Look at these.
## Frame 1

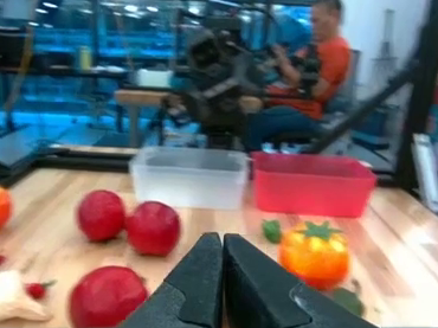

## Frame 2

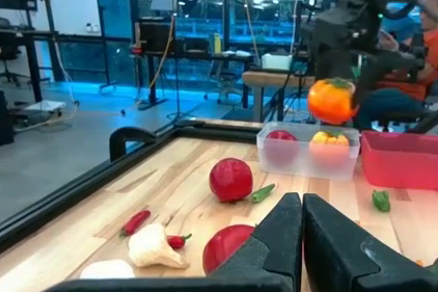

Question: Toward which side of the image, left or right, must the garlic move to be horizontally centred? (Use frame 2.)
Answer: Right

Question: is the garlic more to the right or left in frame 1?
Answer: Left

